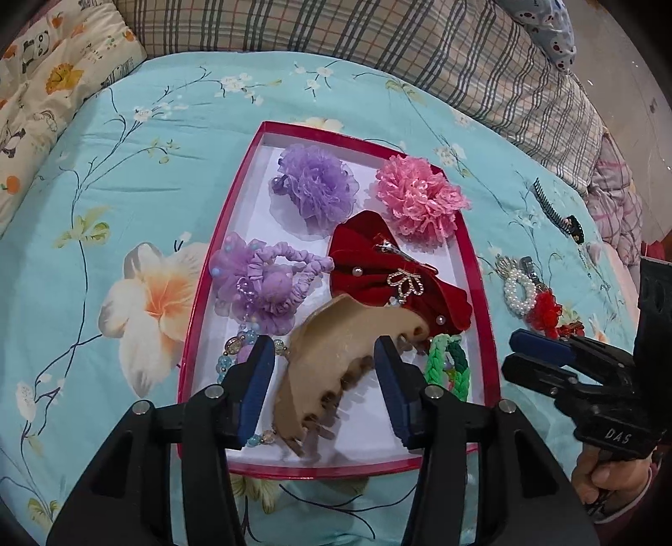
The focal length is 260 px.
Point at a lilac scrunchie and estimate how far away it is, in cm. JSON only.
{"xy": [261, 286], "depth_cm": 14.3}
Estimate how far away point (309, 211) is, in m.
0.194
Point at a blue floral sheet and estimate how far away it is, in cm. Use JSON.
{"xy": [126, 168], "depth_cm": 18.8}
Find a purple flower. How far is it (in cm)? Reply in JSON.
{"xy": [319, 185], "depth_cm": 19.6}
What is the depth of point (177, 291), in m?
0.154
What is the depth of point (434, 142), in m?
0.328
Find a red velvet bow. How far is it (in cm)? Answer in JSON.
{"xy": [389, 269], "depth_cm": 18.5}
